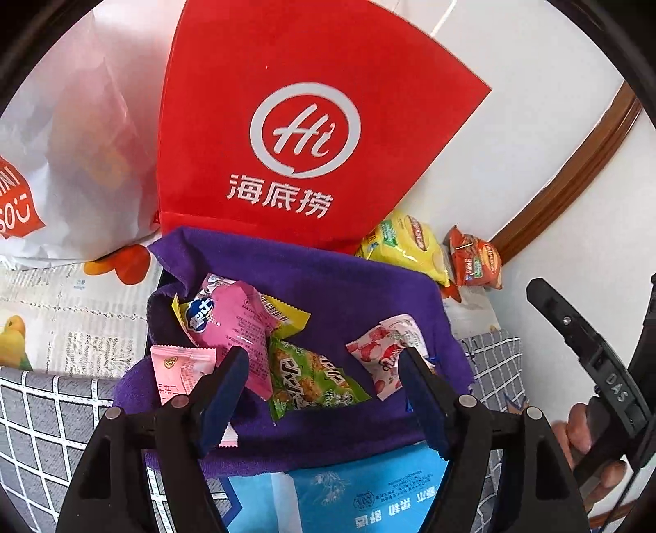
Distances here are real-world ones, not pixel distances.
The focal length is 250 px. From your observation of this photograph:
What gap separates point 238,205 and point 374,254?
0.587 ft

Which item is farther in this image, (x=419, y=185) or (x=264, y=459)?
(x=419, y=185)

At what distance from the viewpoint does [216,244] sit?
0.745 ft

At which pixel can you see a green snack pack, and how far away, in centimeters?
(310,381), 17.0 centimeters

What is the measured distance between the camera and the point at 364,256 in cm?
31.1

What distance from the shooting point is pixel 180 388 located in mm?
128

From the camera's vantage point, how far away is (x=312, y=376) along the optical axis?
17.4 cm

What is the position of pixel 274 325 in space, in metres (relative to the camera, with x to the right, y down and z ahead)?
(-0.038, 0.032, 0.190)

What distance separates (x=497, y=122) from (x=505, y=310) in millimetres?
466

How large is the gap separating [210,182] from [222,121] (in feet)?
0.186

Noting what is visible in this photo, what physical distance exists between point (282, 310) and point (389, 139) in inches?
6.57

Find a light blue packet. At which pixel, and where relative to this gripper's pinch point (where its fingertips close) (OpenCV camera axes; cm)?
[361,492], offset (2.5, 10.5, -0.6)

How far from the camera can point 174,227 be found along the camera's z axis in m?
0.209

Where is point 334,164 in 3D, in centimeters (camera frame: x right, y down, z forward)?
(0.9, -9.8, 19.0)

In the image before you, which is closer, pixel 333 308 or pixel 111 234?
pixel 111 234

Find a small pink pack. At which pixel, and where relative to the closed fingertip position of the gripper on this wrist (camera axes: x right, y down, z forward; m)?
(181, 370), offset (-0.087, 0.018, 0.000)

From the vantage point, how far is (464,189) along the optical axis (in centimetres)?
37.9

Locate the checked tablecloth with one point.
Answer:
(48, 413)

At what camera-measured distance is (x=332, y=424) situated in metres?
0.198

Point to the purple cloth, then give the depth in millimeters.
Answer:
[349,288], 295 millimeters

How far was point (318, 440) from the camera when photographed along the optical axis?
0.597 feet

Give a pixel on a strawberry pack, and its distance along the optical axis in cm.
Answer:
(385, 351), 23.7 cm

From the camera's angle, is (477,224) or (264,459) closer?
(264,459)
